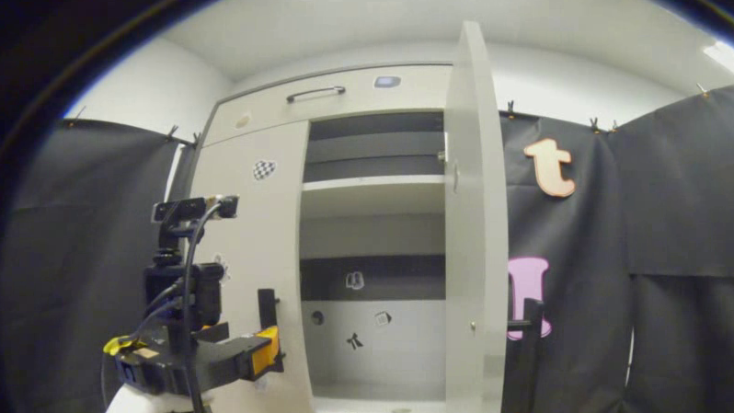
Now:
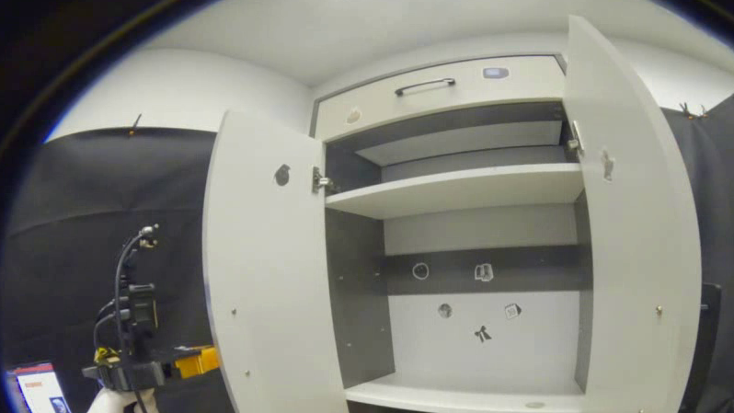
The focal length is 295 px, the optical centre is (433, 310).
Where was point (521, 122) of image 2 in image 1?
[406, 132]
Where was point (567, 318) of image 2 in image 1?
[434, 327]
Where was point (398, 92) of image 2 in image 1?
[290, 98]
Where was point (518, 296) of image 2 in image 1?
[388, 304]
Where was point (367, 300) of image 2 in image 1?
hidden
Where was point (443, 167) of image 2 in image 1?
[324, 174]
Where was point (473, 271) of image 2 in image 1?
[344, 279]
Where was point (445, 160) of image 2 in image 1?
[328, 167]
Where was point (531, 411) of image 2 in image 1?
out of view
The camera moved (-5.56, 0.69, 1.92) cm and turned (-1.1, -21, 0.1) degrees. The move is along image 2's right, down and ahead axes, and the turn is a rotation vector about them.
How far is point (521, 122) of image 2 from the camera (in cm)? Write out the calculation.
Match in image 1: (406, 132)
Lens distortion: too large to triangulate
Depth by eye ≈ 45.3 cm
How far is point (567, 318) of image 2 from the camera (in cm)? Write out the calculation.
Match in image 1: (434, 327)
Lens distortion: too large to triangulate
Depth by eye ≈ 70.6 cm
